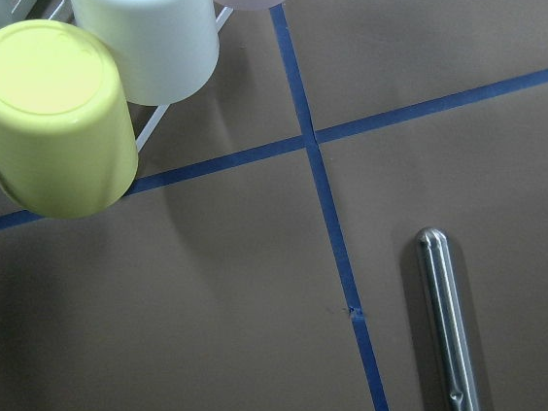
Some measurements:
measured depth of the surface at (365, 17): 13 inches.
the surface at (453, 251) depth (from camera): 13 inches.
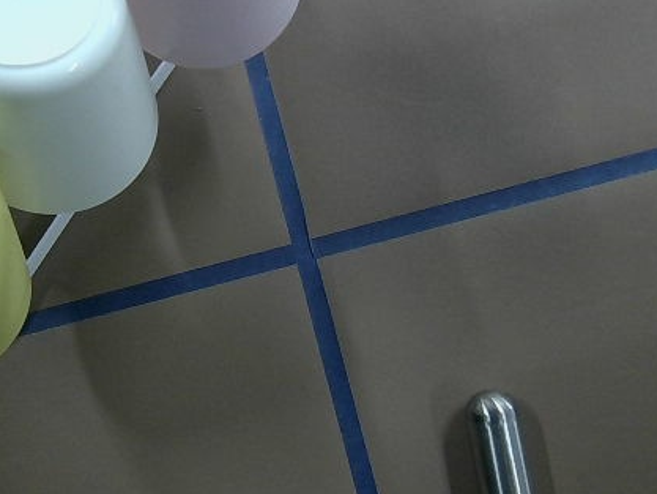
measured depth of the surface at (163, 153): 14 inches.
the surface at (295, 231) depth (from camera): 14 inches.
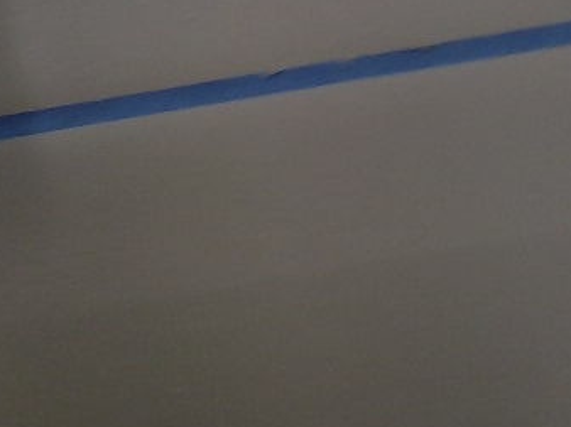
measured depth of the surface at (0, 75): 13 inches.
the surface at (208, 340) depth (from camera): 13 inches.
